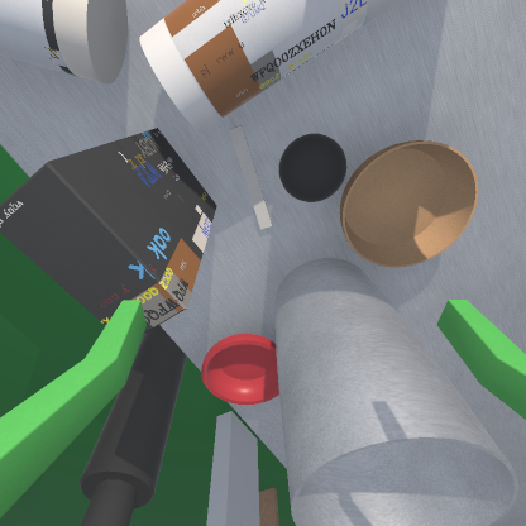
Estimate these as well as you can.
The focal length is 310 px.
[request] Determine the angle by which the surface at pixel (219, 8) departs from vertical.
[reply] 65 degrees
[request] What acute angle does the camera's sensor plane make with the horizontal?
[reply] 29 degrees
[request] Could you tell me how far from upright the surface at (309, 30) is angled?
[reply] 52 degrees
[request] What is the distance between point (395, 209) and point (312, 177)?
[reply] 3.4 inches
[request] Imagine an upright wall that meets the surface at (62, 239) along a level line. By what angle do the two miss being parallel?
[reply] 90 degrees
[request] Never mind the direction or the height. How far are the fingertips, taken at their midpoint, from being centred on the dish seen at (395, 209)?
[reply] 3.8 inches
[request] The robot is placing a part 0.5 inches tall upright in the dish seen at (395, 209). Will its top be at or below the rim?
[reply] Yes
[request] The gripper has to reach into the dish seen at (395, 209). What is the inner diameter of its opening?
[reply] 3.3 inches
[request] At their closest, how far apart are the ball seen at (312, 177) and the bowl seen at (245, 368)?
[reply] 5.1 inches
